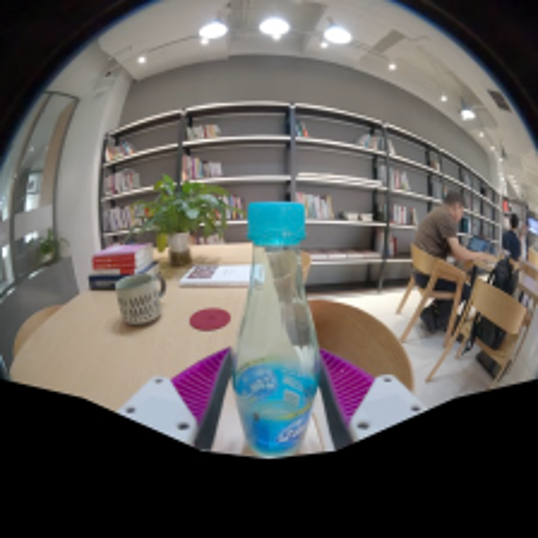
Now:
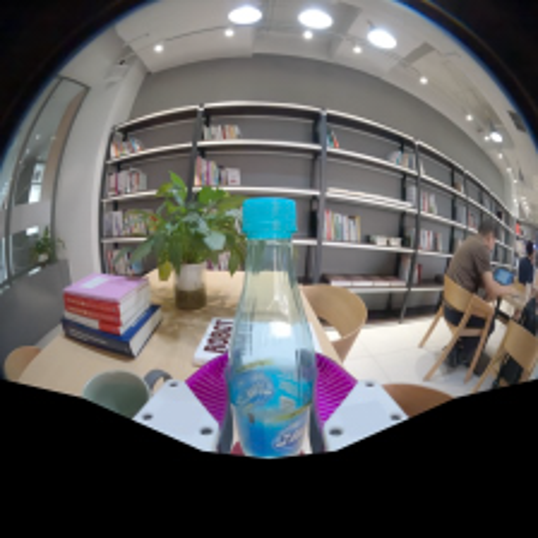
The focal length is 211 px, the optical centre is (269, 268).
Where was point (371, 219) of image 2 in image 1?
[342, 198]
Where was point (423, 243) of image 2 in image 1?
[397, 218]
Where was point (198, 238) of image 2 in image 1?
[182, 214]
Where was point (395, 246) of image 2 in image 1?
[366, 220]
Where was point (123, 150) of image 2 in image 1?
[117, 153]
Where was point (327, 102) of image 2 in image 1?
[299, 95]
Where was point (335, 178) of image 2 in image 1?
[306, 164]
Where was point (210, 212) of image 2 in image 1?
[191, 197]
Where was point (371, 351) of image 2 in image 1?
hidden
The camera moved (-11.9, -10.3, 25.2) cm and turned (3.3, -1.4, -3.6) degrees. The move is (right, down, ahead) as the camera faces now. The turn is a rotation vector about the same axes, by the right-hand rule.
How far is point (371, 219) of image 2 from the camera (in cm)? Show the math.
Same point in image 1: (342, 198)
Lens distortion: too large to triangulate
Depth by eye ≈ 196.5 cm
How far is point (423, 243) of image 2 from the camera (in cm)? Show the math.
Same point in image 1: (397, 218)
Lens distortion: too large to triangulate
Depth by eye ≈ 189.3 cm
